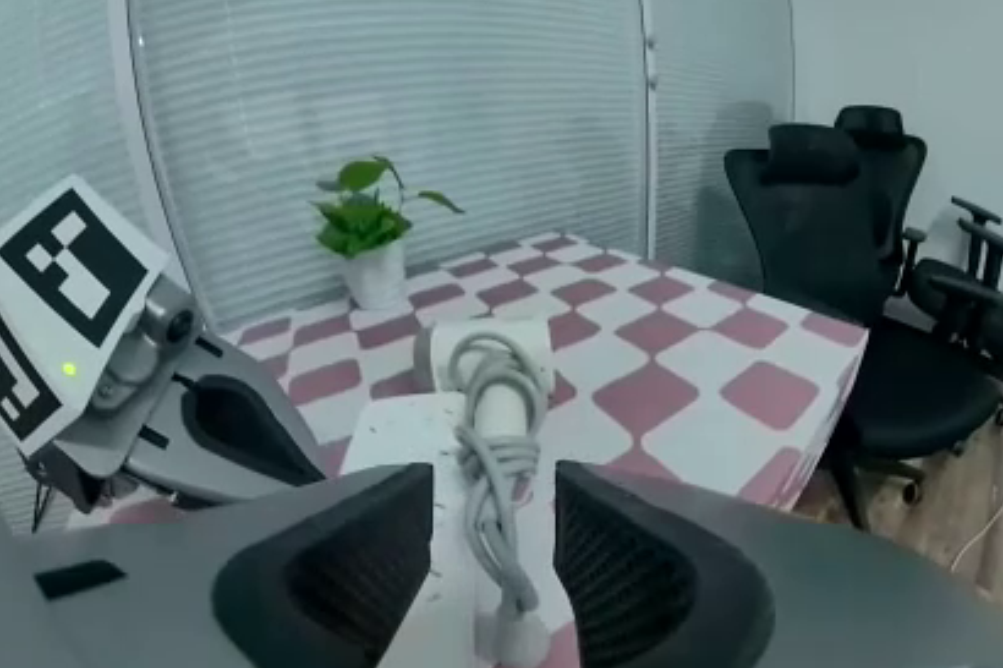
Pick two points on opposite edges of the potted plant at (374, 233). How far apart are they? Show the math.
Real size ~ 12.8 cm
Endpoints: (318, 240), (408, 229)
Apparent size = sqrt((408 - 318)**2 + (240 - 229)**2) = 91 px
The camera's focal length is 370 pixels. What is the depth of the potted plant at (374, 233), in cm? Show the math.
Depth = focal length * real size / apparent size = 370 * 12.8 / 91 = 52.0 cm
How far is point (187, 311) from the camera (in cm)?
13.9
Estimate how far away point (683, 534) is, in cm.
6.1
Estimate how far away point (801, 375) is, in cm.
29.3
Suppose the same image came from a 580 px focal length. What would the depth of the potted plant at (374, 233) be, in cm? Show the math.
Depth = focal length * real size / apparent size = 580 * 12.8 / 91 = 81.6 cm
